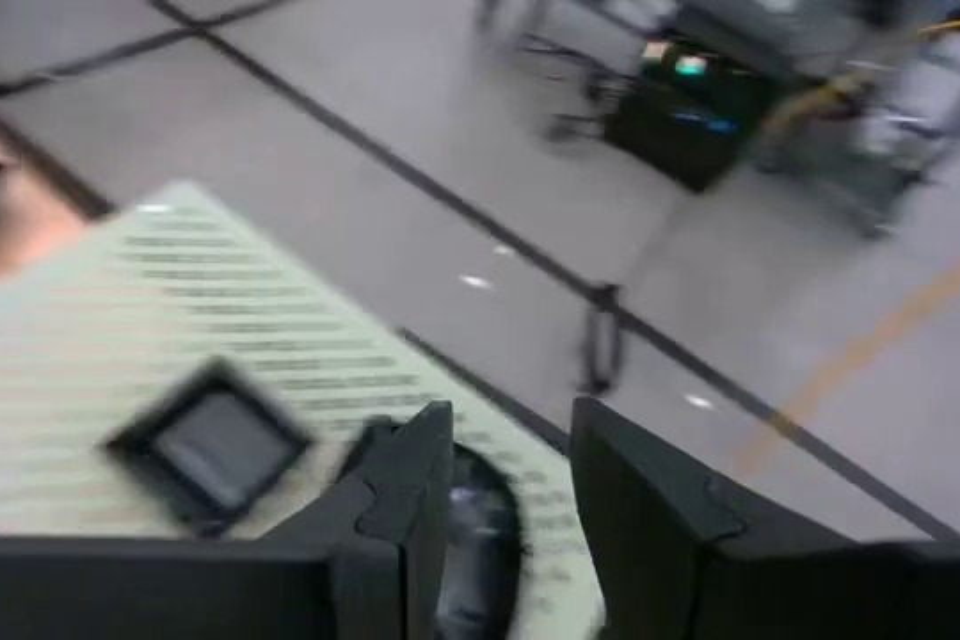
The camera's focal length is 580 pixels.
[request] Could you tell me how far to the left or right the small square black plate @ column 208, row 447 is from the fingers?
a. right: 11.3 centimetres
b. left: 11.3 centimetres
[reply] b
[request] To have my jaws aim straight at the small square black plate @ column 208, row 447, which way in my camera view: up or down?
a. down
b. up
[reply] a
